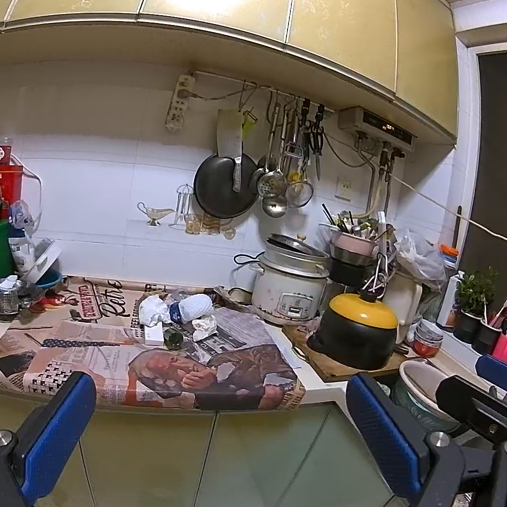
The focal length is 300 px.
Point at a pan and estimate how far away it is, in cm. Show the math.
Location: (213, 182)
Opposite edges: (193, 187), (254, 185)
Size in the image = √((254 − 193)² + (187 − 185)²) = 61 px
Actual size ≈ 20.0 cm
Distance from the camera = focal length × actual size / size in the image = 300 × 20.0 / 61 = 98.4 cm
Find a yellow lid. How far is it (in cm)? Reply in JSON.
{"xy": [374, 315], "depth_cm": 74.2}
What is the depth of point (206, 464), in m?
0.722
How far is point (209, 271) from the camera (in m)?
1.104
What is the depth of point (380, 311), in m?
0.753
